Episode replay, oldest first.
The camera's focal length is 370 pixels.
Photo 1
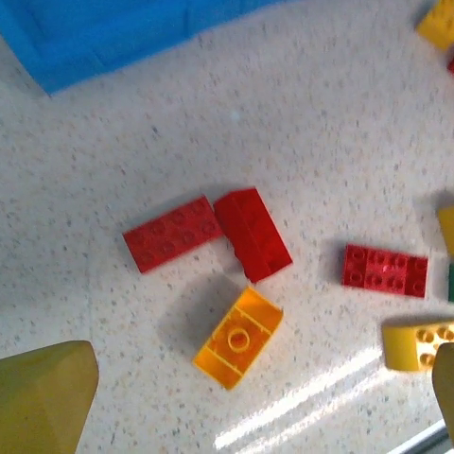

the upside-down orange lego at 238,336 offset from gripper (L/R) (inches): left by 0.6
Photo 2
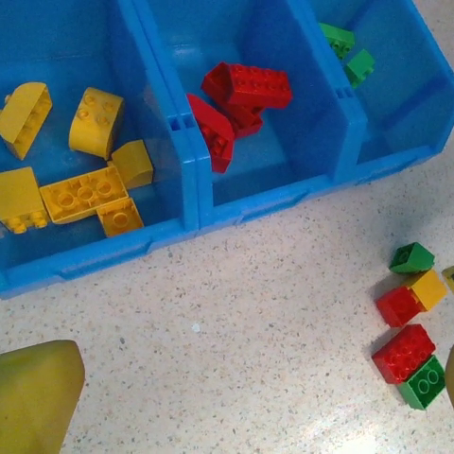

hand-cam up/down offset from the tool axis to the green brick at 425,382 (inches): down by 9.3
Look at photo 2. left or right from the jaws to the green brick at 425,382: right
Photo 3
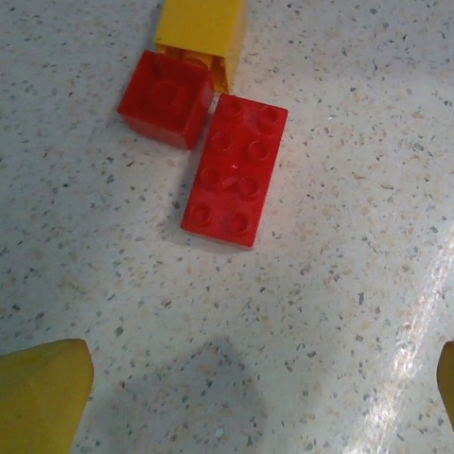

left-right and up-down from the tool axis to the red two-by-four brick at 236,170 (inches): left by 0.5 and up by 0.9
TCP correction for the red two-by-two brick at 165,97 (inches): left by 1.7 and up by 2.0
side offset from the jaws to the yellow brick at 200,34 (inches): left by 1.1
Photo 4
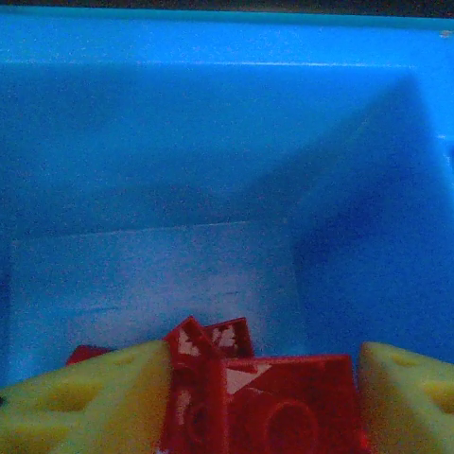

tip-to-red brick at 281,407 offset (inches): right by 0.2, down by 0.0 and back by 0.5
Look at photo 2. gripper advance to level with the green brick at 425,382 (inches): 7.6
